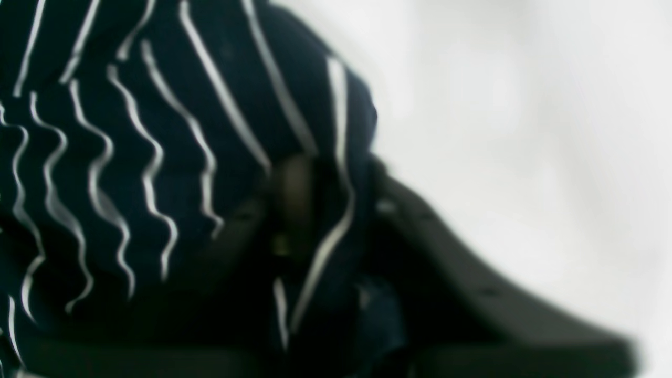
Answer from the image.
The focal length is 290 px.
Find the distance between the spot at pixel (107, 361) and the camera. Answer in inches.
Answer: Estimated at 1.5 inches.
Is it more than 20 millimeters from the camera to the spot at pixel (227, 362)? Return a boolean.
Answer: true
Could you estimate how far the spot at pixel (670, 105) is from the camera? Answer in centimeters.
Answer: The camera is 12.1 centimeters from the spot at pixel (670, 105).
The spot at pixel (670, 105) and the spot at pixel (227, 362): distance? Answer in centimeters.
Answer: Roughly 18.8 centimeters in a straight line.
